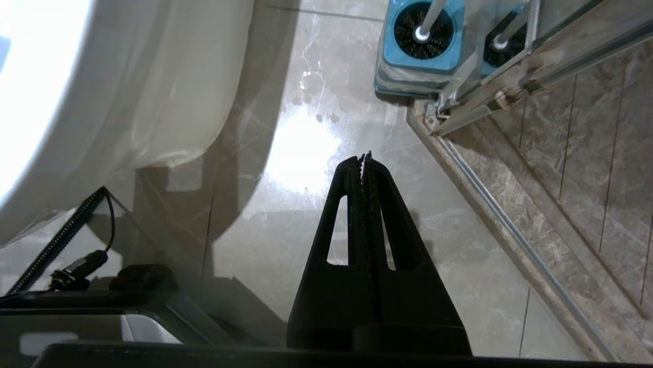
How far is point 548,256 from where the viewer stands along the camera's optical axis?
1.696ft

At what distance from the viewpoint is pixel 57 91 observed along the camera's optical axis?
0.207 metres

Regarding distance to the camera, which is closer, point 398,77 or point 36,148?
point 36,148

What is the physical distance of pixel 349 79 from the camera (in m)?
0.589

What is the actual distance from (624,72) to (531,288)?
1.296 feet

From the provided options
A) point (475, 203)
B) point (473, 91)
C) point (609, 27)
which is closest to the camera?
point (609, 27)

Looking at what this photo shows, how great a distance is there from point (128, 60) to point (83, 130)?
6.9 centimetres

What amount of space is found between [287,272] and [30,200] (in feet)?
1.356

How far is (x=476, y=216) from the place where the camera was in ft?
1.865

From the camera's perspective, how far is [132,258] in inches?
24.12

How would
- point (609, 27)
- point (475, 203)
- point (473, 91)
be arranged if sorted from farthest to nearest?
point (475, 203) > point (473, 91) > point (609, 27)

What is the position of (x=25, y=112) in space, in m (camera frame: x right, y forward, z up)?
(-0.192, 0.206, 0.044)

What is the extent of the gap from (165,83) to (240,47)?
248 millimetres

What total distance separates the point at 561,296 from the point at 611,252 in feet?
0.372

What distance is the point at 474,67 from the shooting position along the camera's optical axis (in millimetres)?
385

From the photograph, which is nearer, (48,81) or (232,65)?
(48,81)

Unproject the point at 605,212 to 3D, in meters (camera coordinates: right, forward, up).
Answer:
(0.460, 0.526, -0.051)

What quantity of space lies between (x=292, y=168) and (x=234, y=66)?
0.676 feet

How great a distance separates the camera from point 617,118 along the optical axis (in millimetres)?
535

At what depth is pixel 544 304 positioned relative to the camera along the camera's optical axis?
0.545 m

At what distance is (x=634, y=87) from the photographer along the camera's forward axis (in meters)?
0.536

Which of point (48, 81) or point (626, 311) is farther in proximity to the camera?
point (626, 311)

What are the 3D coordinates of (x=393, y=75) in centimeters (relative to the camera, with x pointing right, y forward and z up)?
(9.4, 45.4, 14.8)
